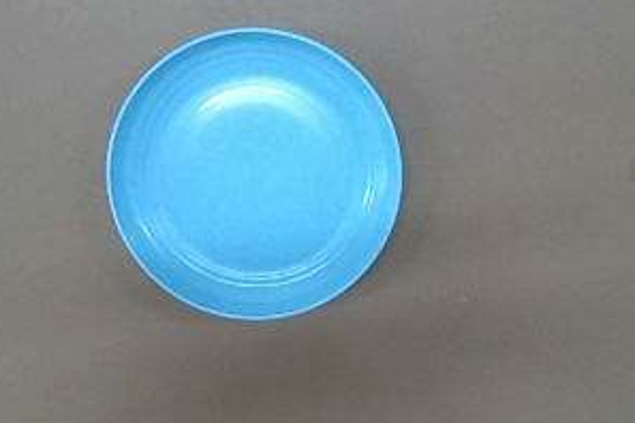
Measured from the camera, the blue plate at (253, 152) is 57.1 cm away.
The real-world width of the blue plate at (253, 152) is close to 19.6 cm.
